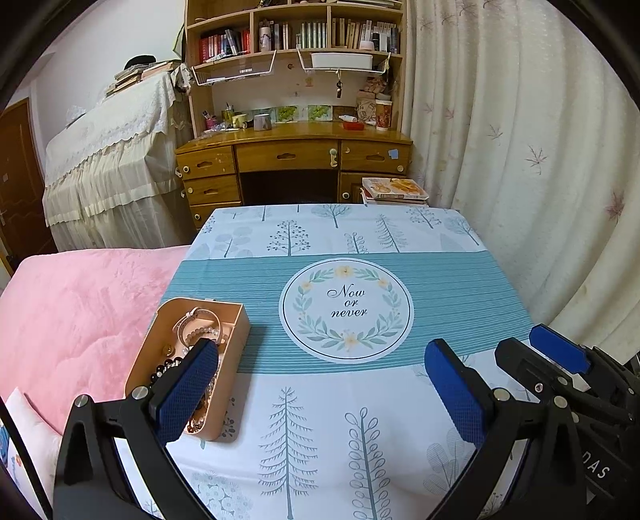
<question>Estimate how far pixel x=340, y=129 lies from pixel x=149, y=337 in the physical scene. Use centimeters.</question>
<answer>120.9 centimeters</answer>
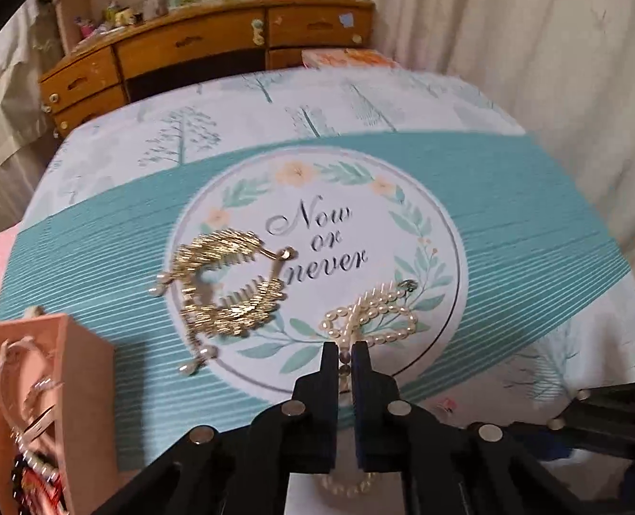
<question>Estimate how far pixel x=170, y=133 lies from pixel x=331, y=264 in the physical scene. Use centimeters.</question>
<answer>23.5 centimeters</answer>
